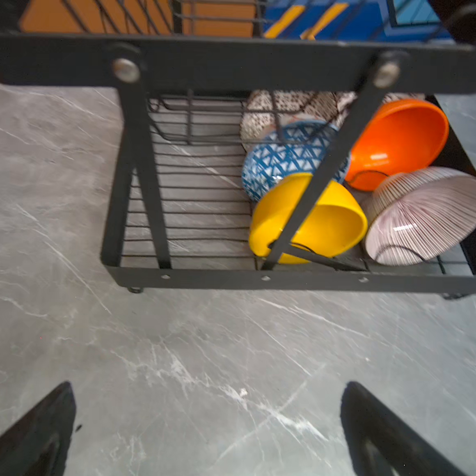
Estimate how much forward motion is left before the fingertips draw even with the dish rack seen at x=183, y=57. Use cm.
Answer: 5.3 centimeters
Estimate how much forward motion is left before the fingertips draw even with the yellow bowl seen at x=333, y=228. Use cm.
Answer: 20.1 centimeters
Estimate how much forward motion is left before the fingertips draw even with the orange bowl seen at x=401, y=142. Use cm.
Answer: 30.2 centimeters
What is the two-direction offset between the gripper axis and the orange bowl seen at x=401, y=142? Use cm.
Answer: Right: 24.0 centimeters, up: 3.5 centimeters
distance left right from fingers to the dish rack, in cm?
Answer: Left: 1.0 centimeters
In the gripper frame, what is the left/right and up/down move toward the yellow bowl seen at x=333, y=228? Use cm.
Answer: Right: 12.7 centimeters, down: 3.1 centimeters
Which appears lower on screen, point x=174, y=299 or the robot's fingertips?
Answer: The robot's fingertips
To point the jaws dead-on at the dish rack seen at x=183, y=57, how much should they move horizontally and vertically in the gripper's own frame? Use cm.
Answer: Left: 1.0 centimeters, up: 9.9 centimeters
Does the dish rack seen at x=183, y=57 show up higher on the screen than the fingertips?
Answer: Yes
